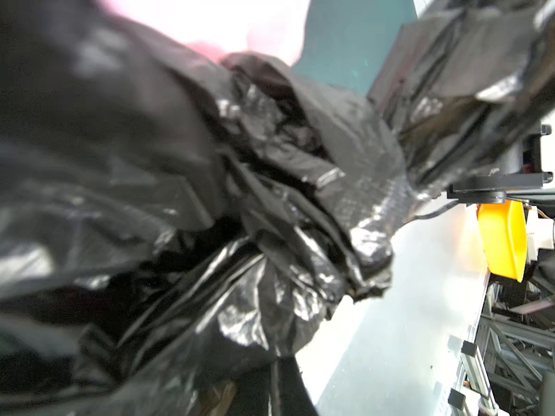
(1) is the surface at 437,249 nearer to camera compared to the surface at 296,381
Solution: No
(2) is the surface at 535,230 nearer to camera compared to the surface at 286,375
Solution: No
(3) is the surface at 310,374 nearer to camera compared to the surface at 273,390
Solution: No
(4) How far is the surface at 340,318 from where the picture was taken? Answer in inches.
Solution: About 11.5 in
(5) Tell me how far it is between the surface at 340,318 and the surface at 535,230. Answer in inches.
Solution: About 45.3 in
